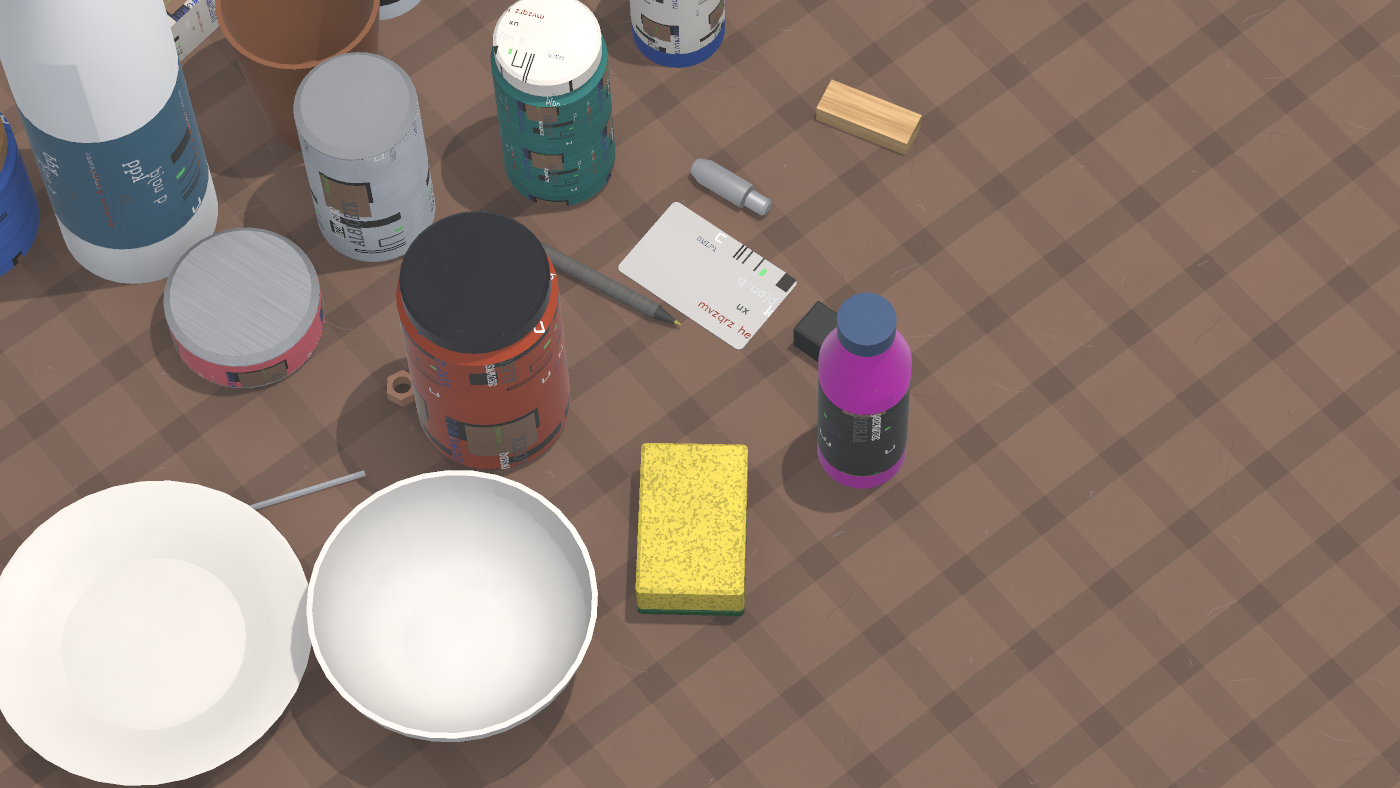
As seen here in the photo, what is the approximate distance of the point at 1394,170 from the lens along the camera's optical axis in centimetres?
213.1

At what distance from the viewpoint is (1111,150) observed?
2.140 metres

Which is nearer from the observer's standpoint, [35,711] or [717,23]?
[35,711]

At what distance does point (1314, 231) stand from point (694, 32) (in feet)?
1.187

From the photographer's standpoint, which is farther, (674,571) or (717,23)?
(717,23)

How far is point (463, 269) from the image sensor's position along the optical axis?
6.381 ft

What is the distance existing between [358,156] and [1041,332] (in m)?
0.386

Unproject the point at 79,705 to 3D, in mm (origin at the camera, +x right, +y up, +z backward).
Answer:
(-325, -163, -1999)

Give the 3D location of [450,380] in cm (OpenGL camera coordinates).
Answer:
(-12.8, 0.7, -196.3)

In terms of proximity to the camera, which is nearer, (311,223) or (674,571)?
(674,571)

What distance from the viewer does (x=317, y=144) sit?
201.4cm

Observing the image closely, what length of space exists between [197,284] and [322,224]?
0.079m

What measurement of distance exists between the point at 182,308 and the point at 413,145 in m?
0.157

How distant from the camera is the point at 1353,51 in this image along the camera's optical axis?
2166 millimetres

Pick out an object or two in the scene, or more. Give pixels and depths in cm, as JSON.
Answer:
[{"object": "bowl", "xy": [452, 605], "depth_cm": 202.1}, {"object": "card", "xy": [707, 275], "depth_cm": 211.0}]

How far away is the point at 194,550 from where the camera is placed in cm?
203.5

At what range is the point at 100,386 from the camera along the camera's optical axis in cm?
208.8

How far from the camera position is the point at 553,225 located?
6.977ft
